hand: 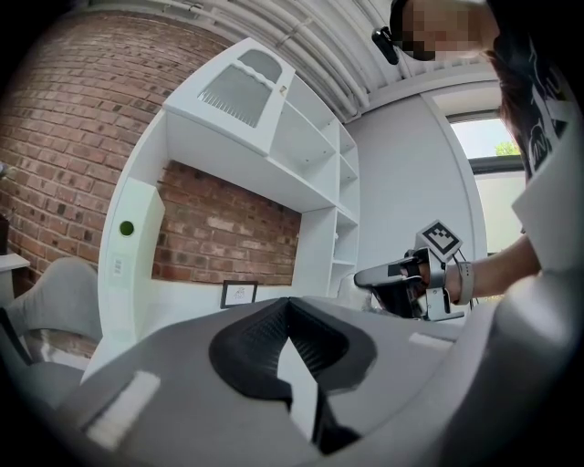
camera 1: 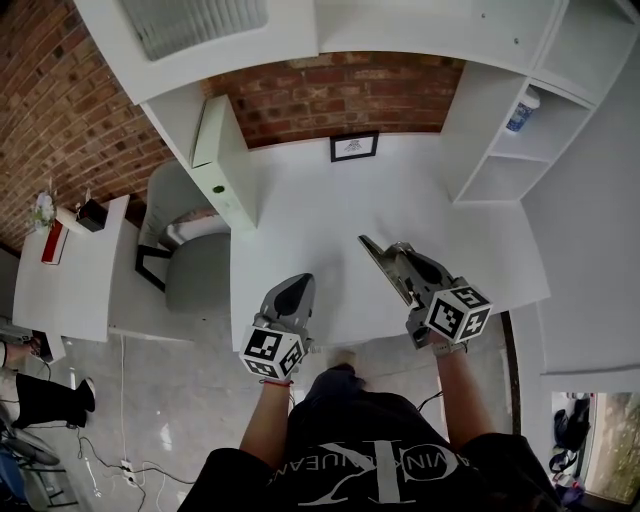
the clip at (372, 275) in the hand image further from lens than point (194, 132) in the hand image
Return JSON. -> {"value": false}
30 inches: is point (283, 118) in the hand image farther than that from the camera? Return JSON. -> {"value": false}
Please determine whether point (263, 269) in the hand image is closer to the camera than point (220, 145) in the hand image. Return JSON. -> {"value": false}
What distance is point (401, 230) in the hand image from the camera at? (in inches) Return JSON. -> {"value_in": 32.1}
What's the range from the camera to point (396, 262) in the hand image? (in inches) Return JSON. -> {"value_in": 7.3}
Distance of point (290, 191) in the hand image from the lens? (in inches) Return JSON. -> {"value_in": 21.9}
